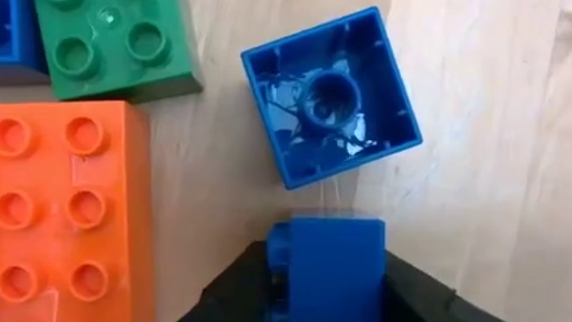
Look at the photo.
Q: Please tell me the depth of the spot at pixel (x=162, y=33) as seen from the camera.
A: 9.2 centimetres.
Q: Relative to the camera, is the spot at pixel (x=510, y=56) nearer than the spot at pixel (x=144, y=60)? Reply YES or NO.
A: NO.
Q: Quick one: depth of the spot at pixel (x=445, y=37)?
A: 11.6 centimetres.
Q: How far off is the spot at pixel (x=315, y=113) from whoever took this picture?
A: 9.5 centimetres.
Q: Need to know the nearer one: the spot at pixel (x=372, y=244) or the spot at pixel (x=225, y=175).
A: The spot at pixel (x=372, y=244).
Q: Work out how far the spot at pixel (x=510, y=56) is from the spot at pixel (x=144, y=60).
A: 9.5 centimetres.
